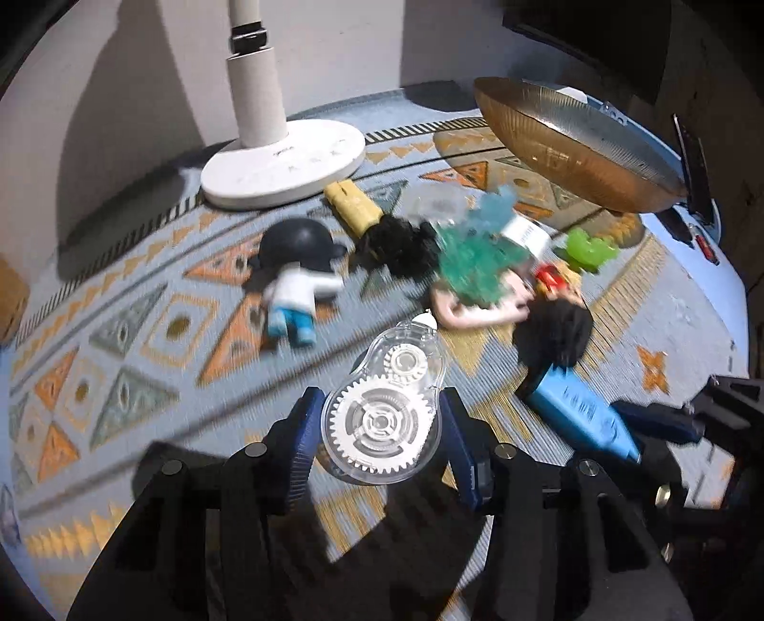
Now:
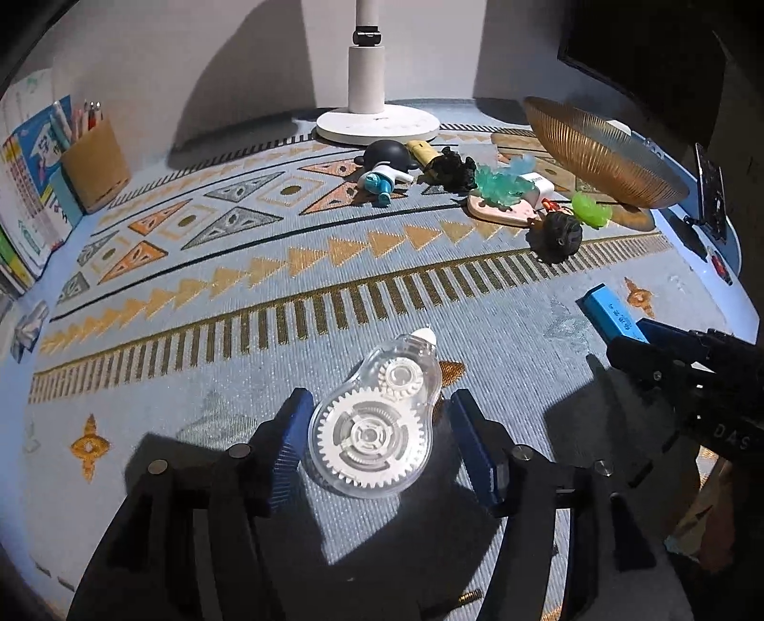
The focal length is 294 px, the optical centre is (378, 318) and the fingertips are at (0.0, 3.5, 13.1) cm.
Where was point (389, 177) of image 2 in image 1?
[304, 303]
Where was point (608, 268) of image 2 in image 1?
[621, 343]
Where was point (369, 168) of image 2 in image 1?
[274, 276]
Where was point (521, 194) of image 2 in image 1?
[509, 267]
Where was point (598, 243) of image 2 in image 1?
[605, 302]
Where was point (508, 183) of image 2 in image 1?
[491, 260]
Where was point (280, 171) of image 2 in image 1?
[162, 284]
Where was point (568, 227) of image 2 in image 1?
[577, 331]
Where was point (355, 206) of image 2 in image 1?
[267, 354]
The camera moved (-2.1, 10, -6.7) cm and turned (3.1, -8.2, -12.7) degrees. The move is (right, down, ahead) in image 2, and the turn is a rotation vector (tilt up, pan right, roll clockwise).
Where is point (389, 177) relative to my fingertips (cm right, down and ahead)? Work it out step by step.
Match in image 1: (304, 303)
Lens distortion: too large to triangulate
Depth ≈ 20.0 cm
Right of the camera ≈ 0.8 cm
Down from the camera ≈ -10.5 cm
Offset = (right, down, depth) - fingertips = (0.8, -10.5, 20.0) - (0.0, 3.5, 13.1) = (0.8, -14.0, 6.9) cm
Between the fingers? no
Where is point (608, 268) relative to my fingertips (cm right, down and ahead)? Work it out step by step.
Match in image 1: (621, 343)
Lens distortion: too large to triangulate
Depth ≈ 18.4 cm
Right of the camera ≈ 18.8 cm
Down from the camera ≈ -4.2 cm
Offset = (right, down, depth) - fingertips = (18.8, -4.2, 18.4) - (0.0, 3.5, 13.1) = (18.8, -7.7, 5.3) cm
Between the fingers? no
